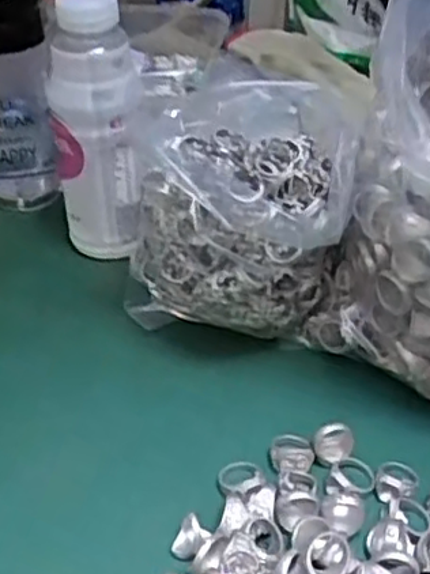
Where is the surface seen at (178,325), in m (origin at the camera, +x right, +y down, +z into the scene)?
(-0.025, 0.027, 0.553)

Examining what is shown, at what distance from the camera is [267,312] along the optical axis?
19.81 inches

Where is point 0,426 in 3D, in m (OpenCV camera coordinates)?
(-0.138, 0.090, 0.508)

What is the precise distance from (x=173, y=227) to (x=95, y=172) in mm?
112

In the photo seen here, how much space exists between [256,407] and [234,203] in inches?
5.53

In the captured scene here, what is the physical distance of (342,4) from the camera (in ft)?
6.005

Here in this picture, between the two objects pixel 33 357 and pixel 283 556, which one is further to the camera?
pixel 33 357

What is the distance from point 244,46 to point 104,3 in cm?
26.0

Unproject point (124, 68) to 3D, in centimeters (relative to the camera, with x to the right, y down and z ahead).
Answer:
(-6.2, -14.9, 54.1)

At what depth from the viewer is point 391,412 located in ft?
1.624

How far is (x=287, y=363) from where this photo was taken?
0.528 meters

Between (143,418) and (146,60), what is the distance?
1.475 ft

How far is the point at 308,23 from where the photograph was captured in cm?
174.3

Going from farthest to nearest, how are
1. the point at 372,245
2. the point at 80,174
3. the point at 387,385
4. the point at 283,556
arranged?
the point at 80,174 > the point at 387,385 > the point at 372,245 > the point at 283,556

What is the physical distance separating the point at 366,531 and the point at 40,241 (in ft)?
1.177

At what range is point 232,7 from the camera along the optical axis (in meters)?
2.166

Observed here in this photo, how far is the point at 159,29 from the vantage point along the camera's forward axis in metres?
0.839

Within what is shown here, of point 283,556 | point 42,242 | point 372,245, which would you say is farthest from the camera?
point 42,242

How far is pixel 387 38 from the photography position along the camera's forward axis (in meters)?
0.391

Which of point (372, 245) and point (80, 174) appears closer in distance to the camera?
point (372, 245)

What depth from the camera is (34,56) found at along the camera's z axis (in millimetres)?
618

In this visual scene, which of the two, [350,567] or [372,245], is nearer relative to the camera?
[350,567]

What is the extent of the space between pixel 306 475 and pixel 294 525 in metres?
0.034
